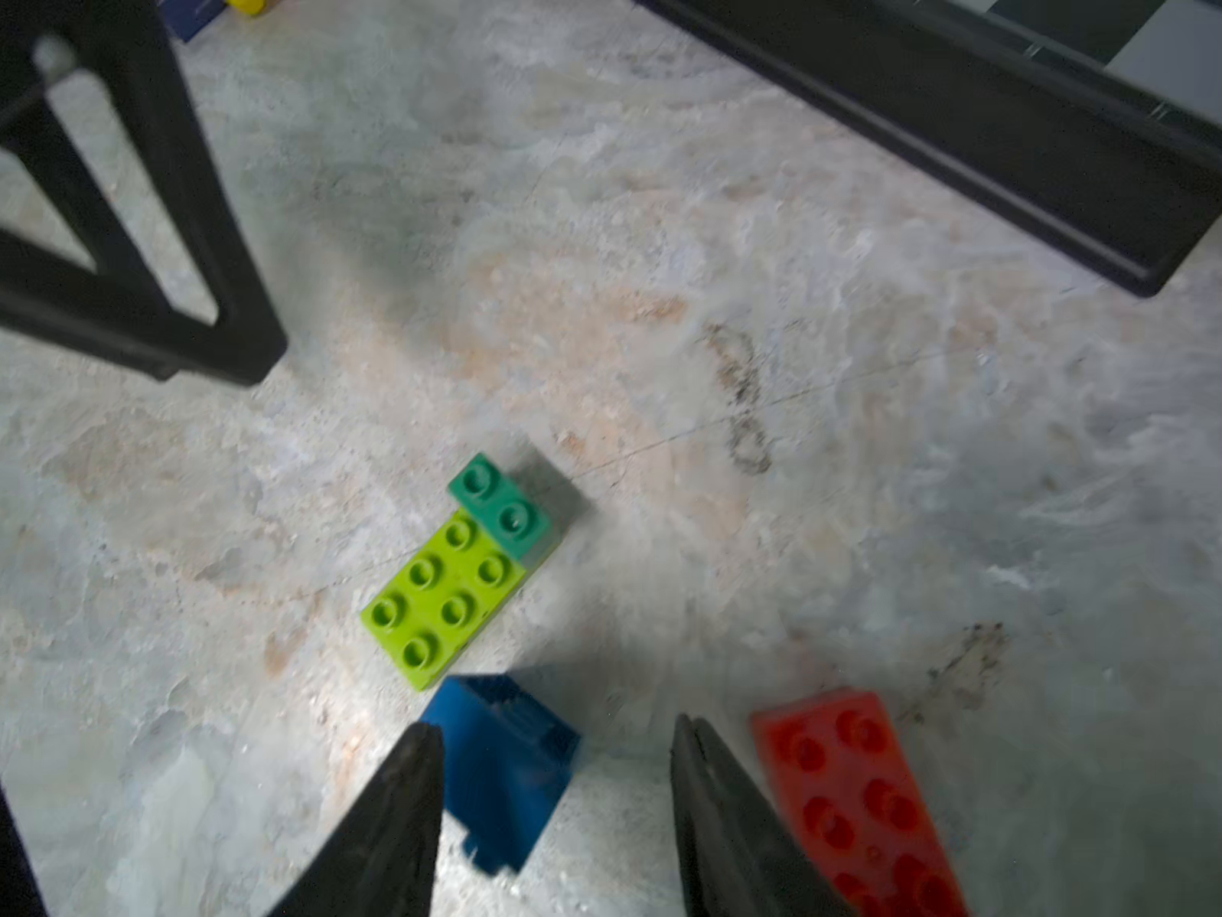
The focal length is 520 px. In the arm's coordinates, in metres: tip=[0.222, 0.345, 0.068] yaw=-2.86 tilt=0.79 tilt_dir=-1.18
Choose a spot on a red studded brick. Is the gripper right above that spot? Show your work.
Red studded brick: at (848, 786)
Where the gripper would land: (570, 707)
Gap right in the picture ≈ 0.071 m
Gap up in the picture ≈ -0.014 m
Picture right, in the arm's axes = (cos(yaw), sin(yaw)) = (cos(-2.86), sin(-2.86)) = (-0.961, -0.278)
Picture up, in the arm's axes = (-sin(yaw), cos(yaw)) = (0.278, -0.961)
Move = gap right × picture right + gap up × picture up = 0.071 × (-0.961, -0.278) + (-0.014) × (0.278, -0.961) = (-0.072, -0.006) m
New position = tip + move = (0.222, 0.345) + (-0.072, -0.006) = (0.150, 0.339) m
Length of the move = √((-0.072)² + (-0.006)²) = 0.072 m
Lined up (within 0.02 m)? 0.072 ≥ 0.02, so no
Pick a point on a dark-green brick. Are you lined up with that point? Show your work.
Dark-green brick: at (502, 500)
Where the gripper would land: (570, 707)
Gap right in the picture ≈ -0.017 m
Gap up in the picture ≈ 0.053 m
Picture right, in the arm's axes = (cos(yaw), sin(yaw)) = (cos(-2.86), sin(-2.86)) = (-0.961, -0.278)
Picture up, in the arm's axes = (-sin(yaw), cos(yaw)) = (0.278, -0.961)
Move = gap right × picture right + gap up × picture up = -0.017 × (-0.961, -0.278) + 0.053 × (0.278, -0.961) = (0.031, -0.046) m
New position = tip + move = (0.222, 0.345) + (0.031, -0.046) = (0.253, 0.299) m
Length of the move = √(0.031² + (-0.046)²) = 0.055 m
Lined up (within 0.02 m)? 0.055 ≥ 0.02, so no
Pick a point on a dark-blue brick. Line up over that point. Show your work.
Dark-blue brick: at (502, 765)
Where the gripper would land: (570, 707)
Gap right in the picture ≈ -0.011 m
Gap up in the picture ≈ -0.007 m
Picture right, in the arm's axes = (cos(yaw), sin(yaw)) = (cos(-2.86), sin(-2.86)) = (-0.961, -0.278)
Picture up, in the arm's axes = (-sin(yaw), cos(yaw)) = (0.278, -0.961)
Move = gap right × picture right + gap up × picture up = -0.011 × (-0.961, -0.278) + (-0.007) × (0.278, -0.961) = (0.009, 0.010) m
New position = tip + move = (0.222, 0.345) + (0.009, 0.010) = (0.231, 0.355) m
Length of the move = √(0.009² + 0.010²) = 0.013 m
Lined up to begin with (within 0.02 m)? 0.013 < 0.02, so yes
